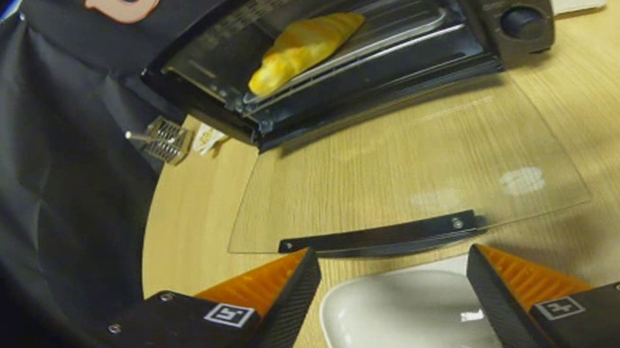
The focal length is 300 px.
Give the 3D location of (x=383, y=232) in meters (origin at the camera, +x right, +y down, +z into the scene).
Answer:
(0.049, 0.047, 0.199)

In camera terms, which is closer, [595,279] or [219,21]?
[595,279]

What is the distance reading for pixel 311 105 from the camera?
11.90 inches

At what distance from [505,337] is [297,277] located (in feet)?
0.30

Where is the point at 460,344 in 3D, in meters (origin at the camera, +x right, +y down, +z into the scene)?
(0.081, 0.123, 0.134)

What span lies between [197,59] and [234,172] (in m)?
0.19

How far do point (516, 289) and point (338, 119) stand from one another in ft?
0.76

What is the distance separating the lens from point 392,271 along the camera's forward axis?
18.9 cm

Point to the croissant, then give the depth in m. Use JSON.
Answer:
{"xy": [303, 50], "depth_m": 0.269}

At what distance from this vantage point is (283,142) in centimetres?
32.5

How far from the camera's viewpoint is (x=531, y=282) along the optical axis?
84 mm

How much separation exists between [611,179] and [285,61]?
0.979 ft

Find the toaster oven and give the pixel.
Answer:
[364, 23]

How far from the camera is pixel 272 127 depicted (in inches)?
13.33

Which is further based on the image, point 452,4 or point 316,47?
point 316,47

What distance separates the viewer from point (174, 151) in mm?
597

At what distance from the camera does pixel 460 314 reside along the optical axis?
0.14m

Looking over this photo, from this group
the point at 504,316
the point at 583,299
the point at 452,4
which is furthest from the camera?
the point at 452,4

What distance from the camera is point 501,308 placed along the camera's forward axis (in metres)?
0.08
